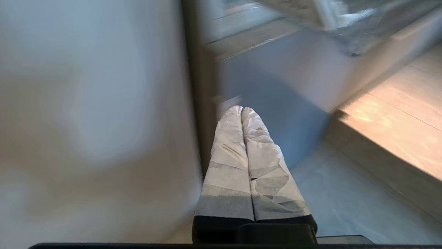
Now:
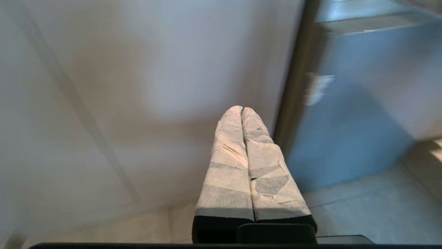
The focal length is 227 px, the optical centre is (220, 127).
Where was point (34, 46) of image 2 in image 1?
out of view
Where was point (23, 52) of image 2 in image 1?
out of view
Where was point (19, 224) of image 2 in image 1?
out of view
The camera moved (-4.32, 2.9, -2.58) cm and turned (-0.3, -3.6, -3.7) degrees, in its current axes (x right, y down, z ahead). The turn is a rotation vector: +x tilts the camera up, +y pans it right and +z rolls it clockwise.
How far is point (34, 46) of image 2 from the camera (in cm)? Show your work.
Match in image 1: out of view, so can't triangulate
Depth by eye ≈ 39.8 cm
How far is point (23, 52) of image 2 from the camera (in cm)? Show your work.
Match in image 1: out of view, so can't triangulate
Depth by eye ≈ 40.0 cm
